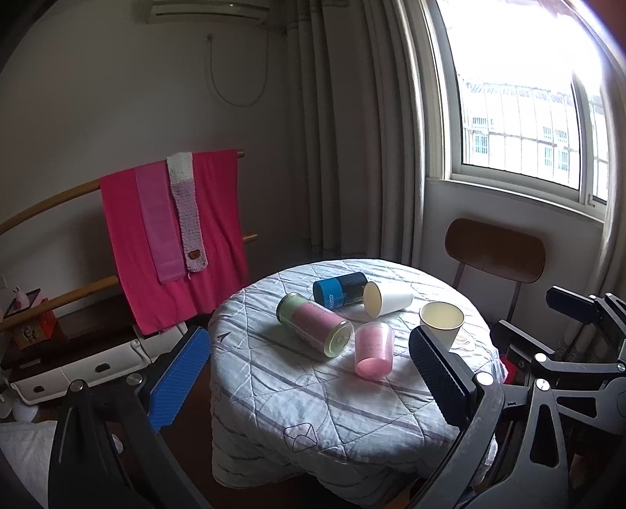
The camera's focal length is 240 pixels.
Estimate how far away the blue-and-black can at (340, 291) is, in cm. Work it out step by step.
Actual size: about 6.0 cm
Endpoints: (337, 276), (344, 305)
Apparent size = sqrt((344 - 337)^2 + (305 - 276)^2) = 30 px
Depth = focal length * actual size / apparent size = 240 * 6.0 / 30 = 48.0 cm
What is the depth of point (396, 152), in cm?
91.6
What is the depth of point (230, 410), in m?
0.287
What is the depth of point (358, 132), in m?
1.066
